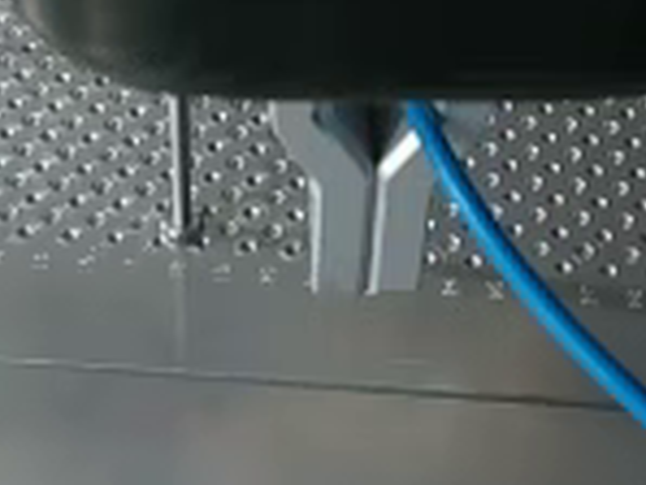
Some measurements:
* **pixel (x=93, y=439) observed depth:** 52 cm
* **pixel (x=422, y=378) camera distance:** 55 cm
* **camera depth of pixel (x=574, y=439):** 53 cm
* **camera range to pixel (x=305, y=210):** 60 cm
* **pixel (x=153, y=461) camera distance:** 52 cm
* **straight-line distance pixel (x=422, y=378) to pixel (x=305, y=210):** 10 cm
